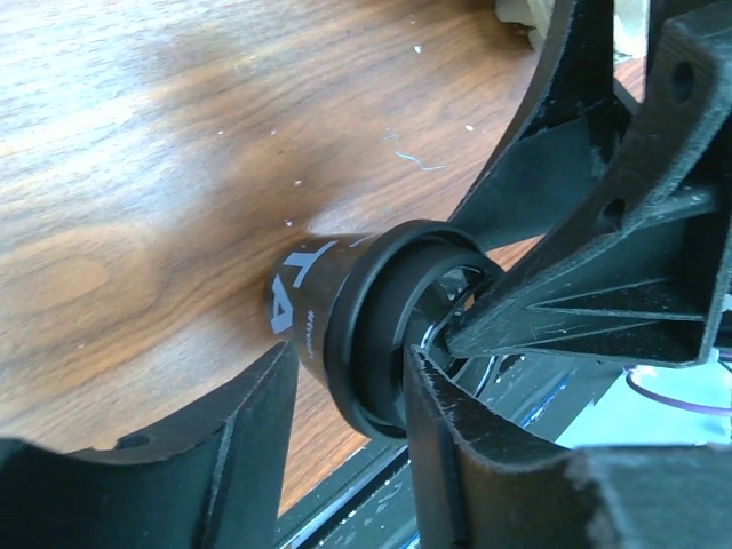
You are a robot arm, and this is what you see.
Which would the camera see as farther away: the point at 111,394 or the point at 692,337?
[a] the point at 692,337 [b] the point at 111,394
b
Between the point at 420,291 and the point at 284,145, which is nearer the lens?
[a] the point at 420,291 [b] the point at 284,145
a
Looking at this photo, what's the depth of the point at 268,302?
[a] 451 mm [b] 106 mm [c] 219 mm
c
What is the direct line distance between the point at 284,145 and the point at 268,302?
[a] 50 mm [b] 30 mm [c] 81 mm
c
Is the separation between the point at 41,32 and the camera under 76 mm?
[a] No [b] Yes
a
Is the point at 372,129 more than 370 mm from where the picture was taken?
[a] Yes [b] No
b
